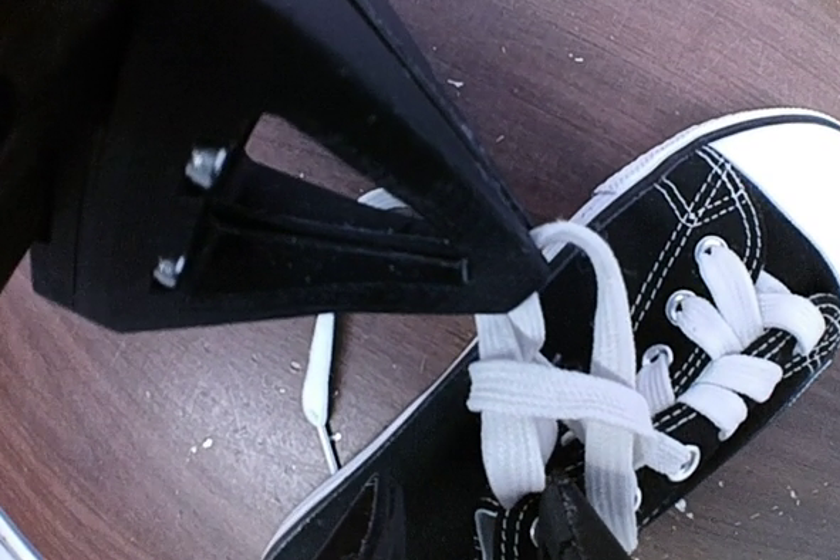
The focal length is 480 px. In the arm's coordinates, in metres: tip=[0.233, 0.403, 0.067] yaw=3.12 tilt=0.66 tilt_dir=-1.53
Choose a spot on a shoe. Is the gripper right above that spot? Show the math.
Shoe: at (702, 294)
Going straight down, the gripper lands at: (473, 469)
Error right in the image ≈ 0.062 m
Error up in the image ≈ 0.042 m
Image right, in the arm's axes = (cos(yaw), sin(yaw)) = (cos(3.12), sin(3.12)) = (-1.000, 0.022)
Image up, in the arm's axes = (-sin(yaw), cos(yaw)) = (-0.022, -1.000)
Move = error right × image right + error up × image up = 0.062 × (-1.000, 0.022) + 0.042 × (-0.022, -1.000) = (-0.063, -0.041) m
Target = tip + move = (0.233, 0.403) + (-0.063, -0.041) = (0.170, 0.362) m
Distance to move = √((-0.063)² + (-0.041)²) = 0.075 m
Lined up (within 0.02 m)? 0.075 ≥ 0.02, so no
